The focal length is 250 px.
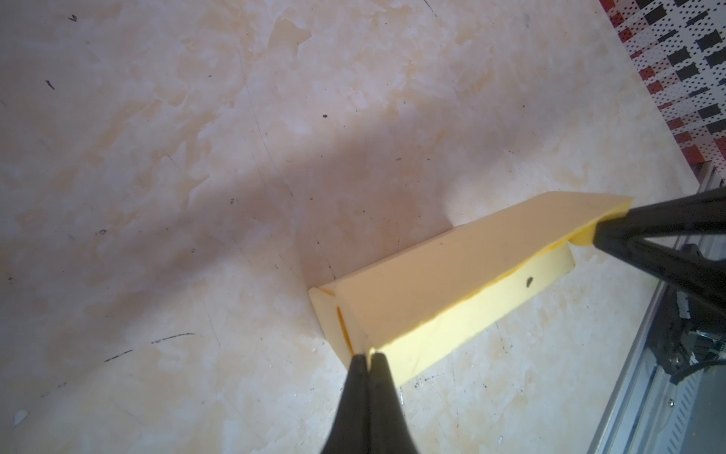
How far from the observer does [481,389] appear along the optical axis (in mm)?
245

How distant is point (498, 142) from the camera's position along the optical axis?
29.8 centimetres

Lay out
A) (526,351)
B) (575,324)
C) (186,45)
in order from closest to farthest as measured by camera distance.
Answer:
(186,45)
(526,351)
(575,324)

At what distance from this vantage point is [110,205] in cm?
16.7

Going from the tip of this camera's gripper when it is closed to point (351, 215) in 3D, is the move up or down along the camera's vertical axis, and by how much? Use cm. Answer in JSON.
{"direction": "up", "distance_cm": 5.8}

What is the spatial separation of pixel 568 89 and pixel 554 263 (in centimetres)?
33.8

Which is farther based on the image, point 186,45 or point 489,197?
point 489,197

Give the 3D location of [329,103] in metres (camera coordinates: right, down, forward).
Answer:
(-0.035, -0.102, 0.231)

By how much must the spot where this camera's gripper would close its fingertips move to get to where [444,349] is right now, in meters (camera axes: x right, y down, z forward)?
(0.037, 0.006, 0.030)

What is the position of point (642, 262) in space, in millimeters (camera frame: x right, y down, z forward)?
(141, 18, 131)

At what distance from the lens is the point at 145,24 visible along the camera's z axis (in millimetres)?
188

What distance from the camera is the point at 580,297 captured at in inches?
12.26

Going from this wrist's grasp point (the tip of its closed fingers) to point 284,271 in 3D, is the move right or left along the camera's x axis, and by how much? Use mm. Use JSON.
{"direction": "left", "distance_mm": 64}

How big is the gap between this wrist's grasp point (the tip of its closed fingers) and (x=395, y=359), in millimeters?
20

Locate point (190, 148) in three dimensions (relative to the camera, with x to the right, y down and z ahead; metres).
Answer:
(-0.131, -0.052, 0.188)

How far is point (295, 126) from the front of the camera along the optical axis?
217 mm

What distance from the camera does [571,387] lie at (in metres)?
0.286

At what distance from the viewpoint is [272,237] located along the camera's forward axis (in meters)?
0.199

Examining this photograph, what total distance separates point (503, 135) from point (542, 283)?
210 millimetres

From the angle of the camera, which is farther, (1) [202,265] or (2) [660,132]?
(2) [660,132]

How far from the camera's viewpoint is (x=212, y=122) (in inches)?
7.69

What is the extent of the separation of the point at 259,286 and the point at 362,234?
0.091 metres

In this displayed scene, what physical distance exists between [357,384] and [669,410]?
1.664 ft

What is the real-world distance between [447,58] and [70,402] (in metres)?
0.402

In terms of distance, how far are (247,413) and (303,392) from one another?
0.126 feet

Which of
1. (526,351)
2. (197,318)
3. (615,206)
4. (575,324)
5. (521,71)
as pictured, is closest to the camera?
(615,206)

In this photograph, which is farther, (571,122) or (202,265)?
(571,122)
